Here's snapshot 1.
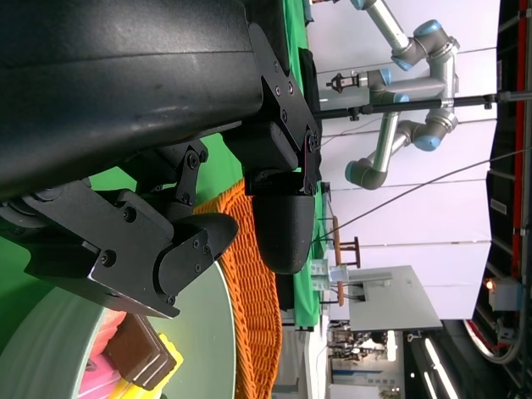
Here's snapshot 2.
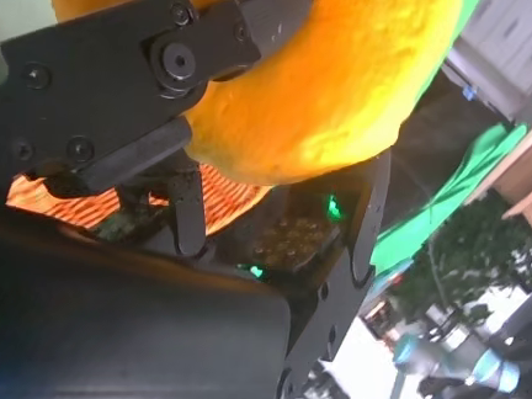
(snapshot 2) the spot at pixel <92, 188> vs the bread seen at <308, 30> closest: spot at pixel <92, 188>
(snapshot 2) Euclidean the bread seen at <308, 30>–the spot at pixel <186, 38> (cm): 3
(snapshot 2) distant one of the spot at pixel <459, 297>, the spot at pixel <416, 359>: spot at pixel <459, 297>
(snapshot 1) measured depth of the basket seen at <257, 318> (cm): 54
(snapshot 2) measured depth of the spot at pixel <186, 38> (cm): 8
